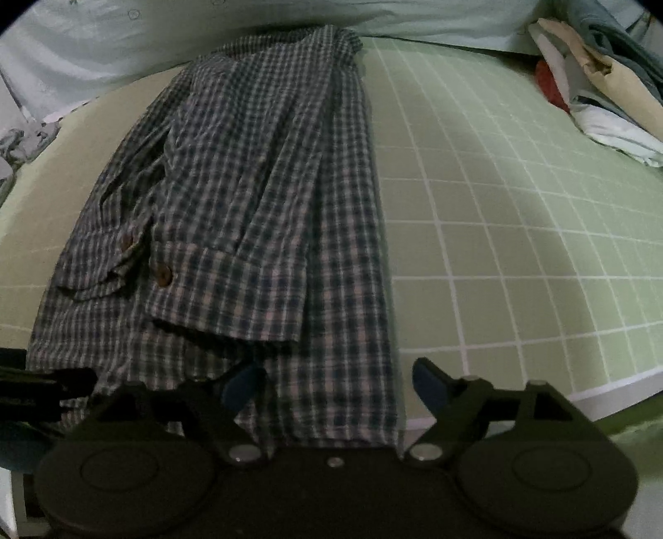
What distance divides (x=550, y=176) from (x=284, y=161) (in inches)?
9.87

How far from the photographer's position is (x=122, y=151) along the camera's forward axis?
25.6cm

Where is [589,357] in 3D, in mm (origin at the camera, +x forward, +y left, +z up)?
(146, -160, -43)

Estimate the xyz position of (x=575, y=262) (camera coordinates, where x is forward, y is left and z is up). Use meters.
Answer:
(0.184, -0.180, 0.021)

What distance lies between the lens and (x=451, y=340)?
157 mm

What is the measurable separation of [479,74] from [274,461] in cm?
55.4

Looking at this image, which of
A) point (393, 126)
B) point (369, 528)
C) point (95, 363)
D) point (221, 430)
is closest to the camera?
point (369, 528)

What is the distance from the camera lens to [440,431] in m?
0.063

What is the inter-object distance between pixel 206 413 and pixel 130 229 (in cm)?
18.9

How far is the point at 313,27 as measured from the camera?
42.3cm

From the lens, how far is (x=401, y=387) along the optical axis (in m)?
0.146

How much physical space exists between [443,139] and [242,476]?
298 mm

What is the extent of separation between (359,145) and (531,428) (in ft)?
0.783

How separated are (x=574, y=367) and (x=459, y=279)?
0.313ft

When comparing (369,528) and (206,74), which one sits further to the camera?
(206,74)

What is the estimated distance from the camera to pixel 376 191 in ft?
0.708

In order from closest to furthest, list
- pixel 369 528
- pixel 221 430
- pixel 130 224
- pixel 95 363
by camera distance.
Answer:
pixel 369 528, pixel 221 430, pixel 95 363, pixel 130 224

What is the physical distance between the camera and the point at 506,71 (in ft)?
1.314

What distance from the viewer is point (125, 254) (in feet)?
0.578

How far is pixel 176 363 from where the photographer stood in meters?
0.156

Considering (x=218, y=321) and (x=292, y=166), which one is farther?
(x=292, y=166)

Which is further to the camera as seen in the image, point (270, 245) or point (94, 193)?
point (94, 193)

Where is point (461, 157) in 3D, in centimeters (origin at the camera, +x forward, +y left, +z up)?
(24.0, -10.8, 11.7)
